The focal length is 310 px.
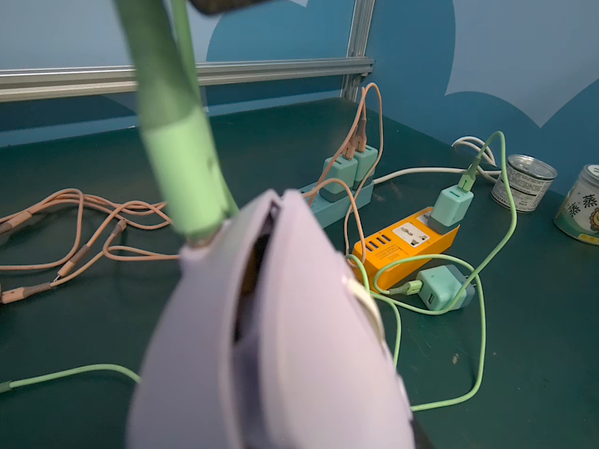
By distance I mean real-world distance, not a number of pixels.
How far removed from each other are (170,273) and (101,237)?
86 mm

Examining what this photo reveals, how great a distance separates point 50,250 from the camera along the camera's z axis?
1.013 ft

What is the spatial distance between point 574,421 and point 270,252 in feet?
1.03

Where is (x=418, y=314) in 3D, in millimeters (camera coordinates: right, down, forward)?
(116, 82, 291)

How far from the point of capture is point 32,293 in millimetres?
268

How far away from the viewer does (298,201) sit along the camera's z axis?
0.07 metres

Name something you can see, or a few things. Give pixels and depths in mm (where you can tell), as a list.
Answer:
- wireless mouse (268, 346): 52 mm
- green cable plug (181, 167)
- blue strip (336, 201): 371 mm
- orange power strip (404, 245): 318 mm

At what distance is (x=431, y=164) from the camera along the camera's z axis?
549mm

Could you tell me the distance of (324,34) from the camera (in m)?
0.69

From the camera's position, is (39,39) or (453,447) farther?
(39,39)

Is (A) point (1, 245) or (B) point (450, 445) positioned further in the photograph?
(A) point (1, 245)

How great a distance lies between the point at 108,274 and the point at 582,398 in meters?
0.43

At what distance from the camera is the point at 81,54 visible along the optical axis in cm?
49.5

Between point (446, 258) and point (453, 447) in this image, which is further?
point (446, 258)

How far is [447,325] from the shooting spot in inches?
11.17

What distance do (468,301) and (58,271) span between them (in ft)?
1.25

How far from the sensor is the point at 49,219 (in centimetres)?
33.9

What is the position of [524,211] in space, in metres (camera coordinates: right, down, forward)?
(0.353, -0.017, 0.461)
